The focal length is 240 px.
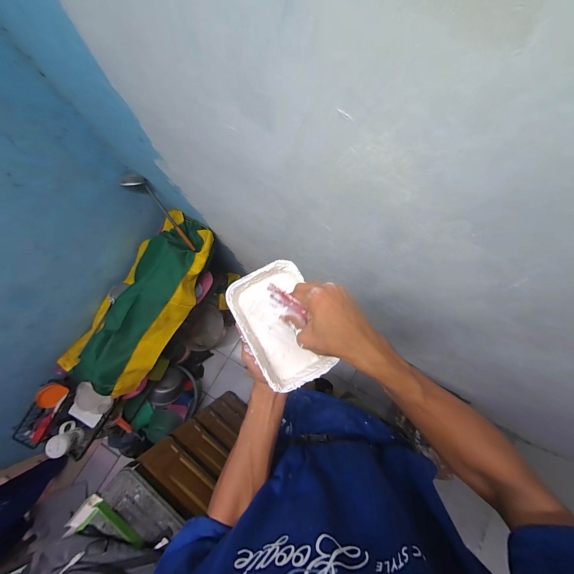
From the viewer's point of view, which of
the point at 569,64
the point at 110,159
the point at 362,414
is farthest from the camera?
the point at 110,159

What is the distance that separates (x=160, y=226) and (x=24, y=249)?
17.51 inches

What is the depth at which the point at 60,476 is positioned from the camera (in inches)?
60.44

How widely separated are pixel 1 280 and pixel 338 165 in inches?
40.96

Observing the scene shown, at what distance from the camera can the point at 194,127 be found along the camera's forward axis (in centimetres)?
47.4

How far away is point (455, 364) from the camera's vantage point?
2.951ft

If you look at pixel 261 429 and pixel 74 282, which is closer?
pixel 261 429

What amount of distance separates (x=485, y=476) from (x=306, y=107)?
472 mm

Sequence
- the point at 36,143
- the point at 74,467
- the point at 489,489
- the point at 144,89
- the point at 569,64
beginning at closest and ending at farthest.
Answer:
the point at 569,64
the point at 489,489
the point at 144,89
the point at 36,143
the point at 74,467

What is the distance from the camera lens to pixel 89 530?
1.914 ft

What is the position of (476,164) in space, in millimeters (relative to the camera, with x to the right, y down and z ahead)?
(201, -130, 257)

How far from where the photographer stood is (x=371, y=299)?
791 millimetres

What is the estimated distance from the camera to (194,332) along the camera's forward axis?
1.643 meters

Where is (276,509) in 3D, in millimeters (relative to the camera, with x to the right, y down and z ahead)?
(-14, 289, 315)

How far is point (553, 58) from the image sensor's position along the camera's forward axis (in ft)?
0.560

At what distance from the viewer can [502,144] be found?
0.231m

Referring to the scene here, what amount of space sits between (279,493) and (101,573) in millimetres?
540

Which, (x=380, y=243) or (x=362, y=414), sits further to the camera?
(x=362, y=414)

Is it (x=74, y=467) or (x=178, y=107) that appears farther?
(x=74, y=467)

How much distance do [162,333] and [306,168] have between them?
981 mm

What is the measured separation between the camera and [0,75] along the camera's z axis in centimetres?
51.7

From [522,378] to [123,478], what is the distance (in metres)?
1.148

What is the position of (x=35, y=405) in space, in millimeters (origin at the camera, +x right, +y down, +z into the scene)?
(-1040, 489, 1006)
